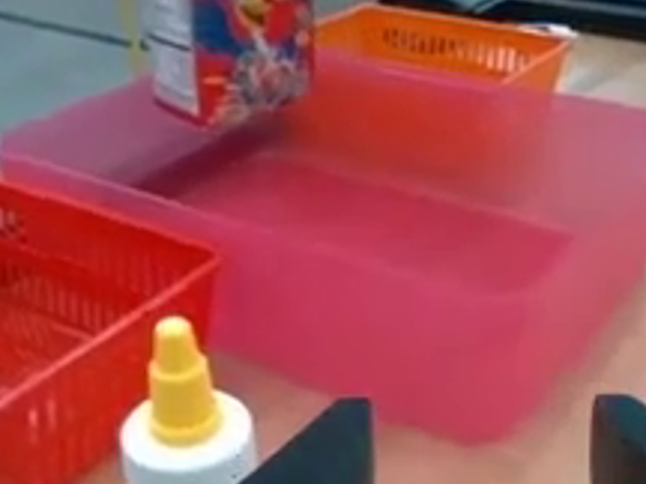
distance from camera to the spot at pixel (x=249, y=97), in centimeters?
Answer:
About 46.8 centimeters.
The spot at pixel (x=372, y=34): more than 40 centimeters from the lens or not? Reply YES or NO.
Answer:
YES.
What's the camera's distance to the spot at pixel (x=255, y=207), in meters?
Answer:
About 0.510 meters.
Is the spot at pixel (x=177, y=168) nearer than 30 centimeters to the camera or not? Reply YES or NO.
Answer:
NO.
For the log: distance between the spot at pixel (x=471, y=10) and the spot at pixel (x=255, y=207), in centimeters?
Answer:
About 33.5 centimeters.
